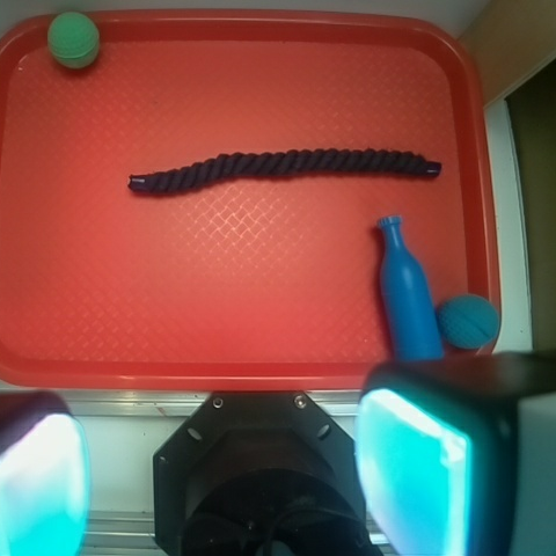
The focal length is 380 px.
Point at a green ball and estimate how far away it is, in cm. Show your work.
Pixel: (73, 41)
Edge pixels: (48, 40), (99, 40)
Span in the image = 99 - 48 = 51 px
True span ≈ 4.0 cm
Depth = focal length × true span / span in the image = 380 × 4.0 / 51 = 29.8 cm
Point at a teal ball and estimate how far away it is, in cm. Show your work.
Pixel: (467, 321)
Edge pixels: (438, 322), (499, 322)
Span in the image = 499 - 438 = 61 px
True span ≈ 4.4 cm
Depth = focal length × true span / span in the image = 380 × 4.4 / 61 = 27.4 cm
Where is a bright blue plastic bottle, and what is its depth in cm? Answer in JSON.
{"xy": [408, 297], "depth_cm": 27.4}
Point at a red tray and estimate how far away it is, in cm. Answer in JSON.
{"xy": [219, 301], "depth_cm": 29.8}
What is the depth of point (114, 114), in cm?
30.6
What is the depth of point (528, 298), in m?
0.31
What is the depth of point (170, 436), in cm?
30.1
